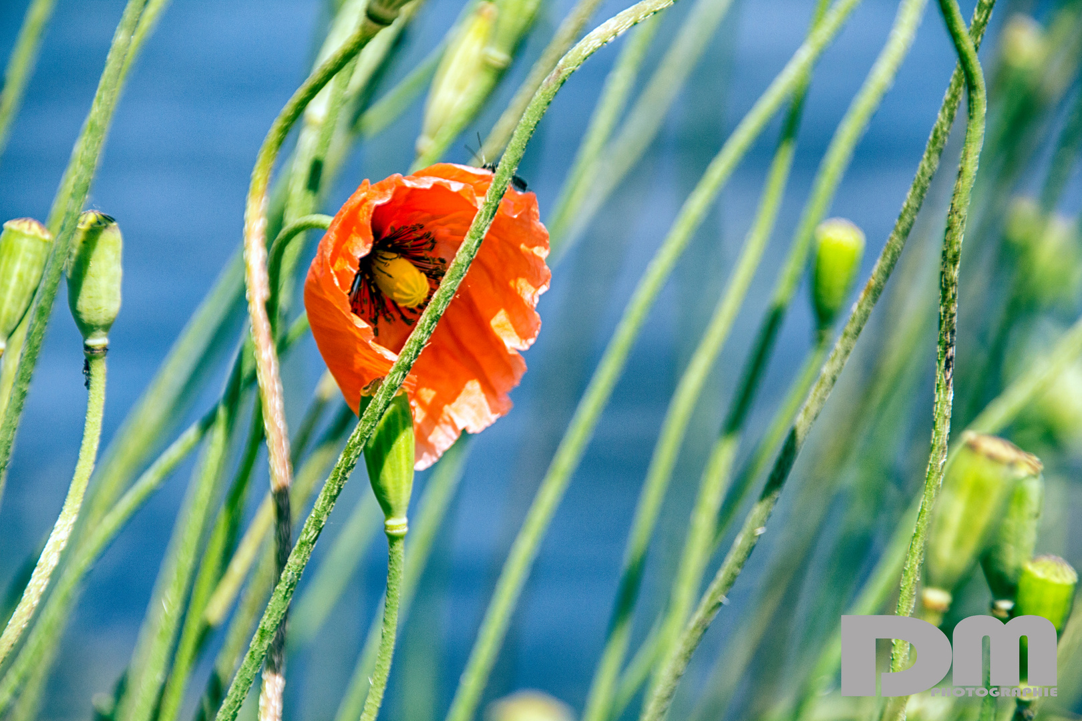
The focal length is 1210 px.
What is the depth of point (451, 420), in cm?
16.2
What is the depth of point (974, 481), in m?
0.171
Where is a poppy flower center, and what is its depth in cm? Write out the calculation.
Position in the image: (396, 277)
Endpoints: (366, 320), (427, 232)
Span in pixels = √((427 − 366)² + (320 − 232)²) = 107 px
Actual span ≈ 1.6 cm
Distance from the camera = focal length × actual span / span in pixels = 1210 × 1.6 / 107 = 18.1 cm
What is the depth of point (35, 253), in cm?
14.9
